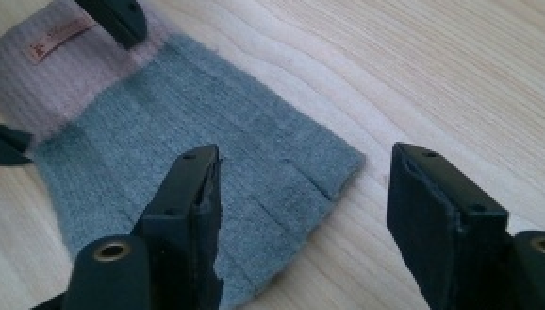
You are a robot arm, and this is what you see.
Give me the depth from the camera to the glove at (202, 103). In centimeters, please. 17.9 cm.
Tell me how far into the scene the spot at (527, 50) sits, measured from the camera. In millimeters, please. 197 mm.
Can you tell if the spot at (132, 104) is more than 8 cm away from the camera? Yes.
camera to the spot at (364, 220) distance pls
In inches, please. 6.7 in.
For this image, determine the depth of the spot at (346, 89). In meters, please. 0.196 m.
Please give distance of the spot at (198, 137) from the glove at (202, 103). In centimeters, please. 1.6 cm.
